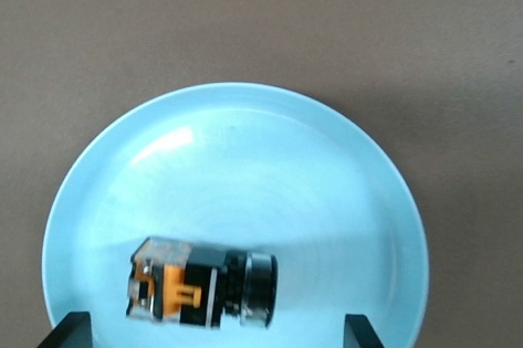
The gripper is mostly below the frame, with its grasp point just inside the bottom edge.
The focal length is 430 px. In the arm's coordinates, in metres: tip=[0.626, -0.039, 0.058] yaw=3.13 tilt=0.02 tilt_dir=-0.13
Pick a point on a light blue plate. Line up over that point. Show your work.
Light blue plate: at (237, 165)
Going straight down, the gripper lands at: (222, 310)
Error right in the image ~ 0.006 m
Error up in the image ~ 0.063 m
Image right, in the arm's axes = (cos(yaw), sin(yaw)) = (cos(3.13), sin(3.13)) = (-1.000, 0.012)
Image up, in the arm's axes = (-sin(yaw), cos(yaw)) = (-0.012, -1.000)
Move = error right * image right + error up * image up = 0.006 * (-1.000, 0.012) + 0.063 * (-0.012, -1.000) = (-0.007, -0.063) m
Target = tip + move = (0.626, -0.039) + (-0.007, -0.063) = (0.619, -0.102) m
Length of the move = sqrt((-0.007)**2 + (-0.063)**2) = 0.063 m
Lined up to begin with (within 0.02 m)? 0.063 >= 0.02, so no
